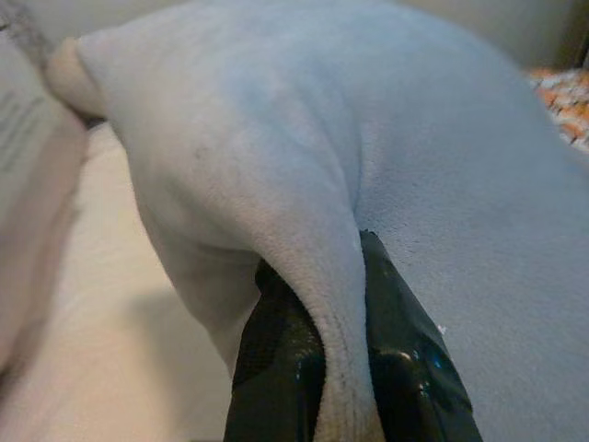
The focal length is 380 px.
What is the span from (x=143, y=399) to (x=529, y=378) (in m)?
0.34

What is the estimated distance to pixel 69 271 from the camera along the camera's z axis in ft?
1.64

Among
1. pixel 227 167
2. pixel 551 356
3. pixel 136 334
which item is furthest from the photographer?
pixel 136 334

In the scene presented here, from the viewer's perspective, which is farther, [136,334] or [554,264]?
[136,334]

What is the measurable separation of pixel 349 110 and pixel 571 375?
0.277 feet

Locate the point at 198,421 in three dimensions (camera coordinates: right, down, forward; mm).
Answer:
(-83, 166, 317)

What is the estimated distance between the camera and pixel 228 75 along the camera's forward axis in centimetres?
9.4

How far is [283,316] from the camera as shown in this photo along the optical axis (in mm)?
61

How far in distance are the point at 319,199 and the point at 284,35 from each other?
0.261ft

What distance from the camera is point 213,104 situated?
0.08m

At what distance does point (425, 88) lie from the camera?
12.2 centimetres

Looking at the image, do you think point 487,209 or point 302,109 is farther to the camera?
point 487,209

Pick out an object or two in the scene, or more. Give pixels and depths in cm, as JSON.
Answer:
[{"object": "pillow", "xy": [322, 276], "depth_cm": 6.0}]

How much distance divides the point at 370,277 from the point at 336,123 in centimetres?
4.5

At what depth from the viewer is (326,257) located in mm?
61

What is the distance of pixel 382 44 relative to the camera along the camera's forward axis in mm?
127

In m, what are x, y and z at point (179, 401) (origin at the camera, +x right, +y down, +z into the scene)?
(-0.103, 0.156, 0.333)

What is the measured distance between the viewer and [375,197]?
4.06 inches
